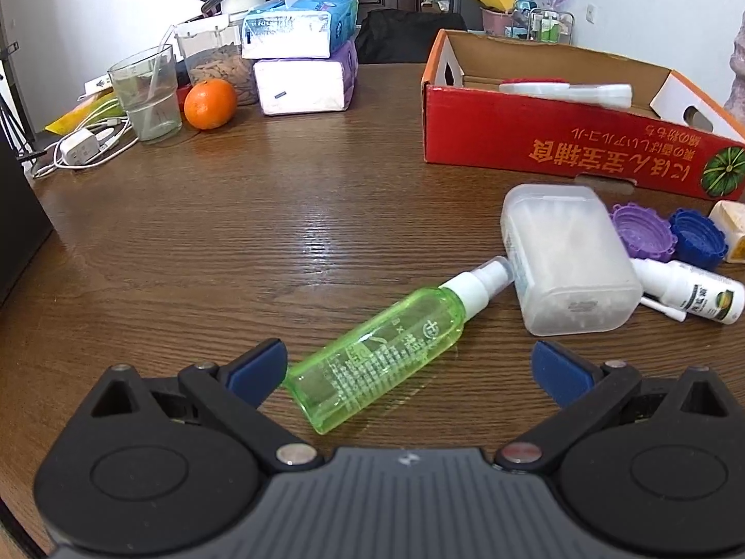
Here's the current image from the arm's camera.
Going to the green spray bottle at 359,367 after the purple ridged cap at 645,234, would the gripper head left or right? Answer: left
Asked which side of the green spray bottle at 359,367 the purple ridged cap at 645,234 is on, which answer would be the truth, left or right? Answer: right
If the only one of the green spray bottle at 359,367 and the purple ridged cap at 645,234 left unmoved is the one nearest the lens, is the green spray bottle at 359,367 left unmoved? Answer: yes
